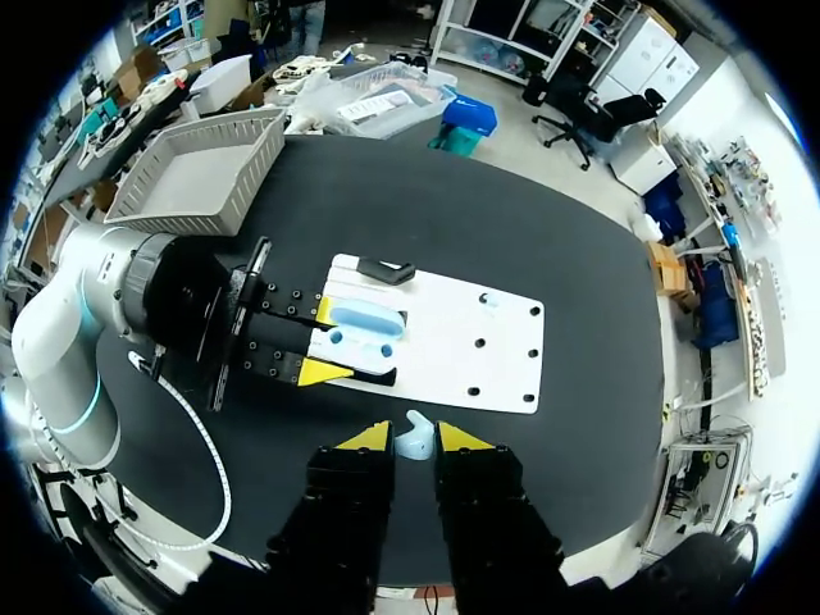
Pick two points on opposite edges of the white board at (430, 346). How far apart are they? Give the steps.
Real size ≈ 15.8 cm
Endpoints: (420, 400), (444, 277)
Size in the image = √((444 - 420)² + (400 - 277)²) = 125 px
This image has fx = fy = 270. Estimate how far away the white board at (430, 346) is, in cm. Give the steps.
Depth = focal length · real size / size in the image = 270 · 15.8 / 125 = 34.1 cm
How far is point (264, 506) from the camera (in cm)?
24.2
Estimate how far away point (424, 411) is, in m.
0.306
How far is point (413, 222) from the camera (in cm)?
37.2
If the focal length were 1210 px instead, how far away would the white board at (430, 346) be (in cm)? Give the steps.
Depth = focal length · real size / size in the image = 1210 · 15.8 / 125 = 152.9 cm
